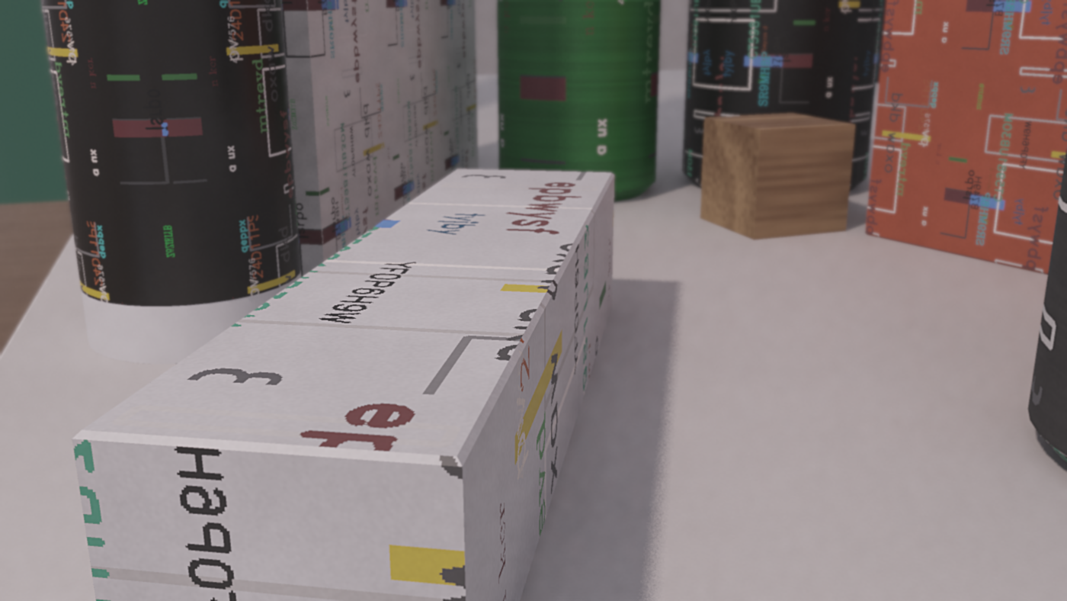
Q1. Now determine: the cube at column 777, row 175 or the box at column 369, row 412, which is farther from the camera?
A1. The cube, it's more distant.

Q2. Would the surface at column 100, row 303 be farther from the viewpoint than the surface at column 385, row 65?
A2. no

Q3. How much larger is the depth of the surface at column 706, row 168 than that of the surface at column 391, row 510? (Unit: inches)
A3. 11.6 inches.

Q4. How far does the surface at column 661, row 86 lie from the point of view of this shot? (Unit: inches)
A4. It's about 39.9 inches away.

Q5. Guess how far the surface at column 104, row 29 is from the lens. (Unit: inches)
A5. I'd say 9.1 inches.

Q6. what depth is the surface at column 59, row 213 at
(Unit: inches)
A6. Around 162.7 inches.

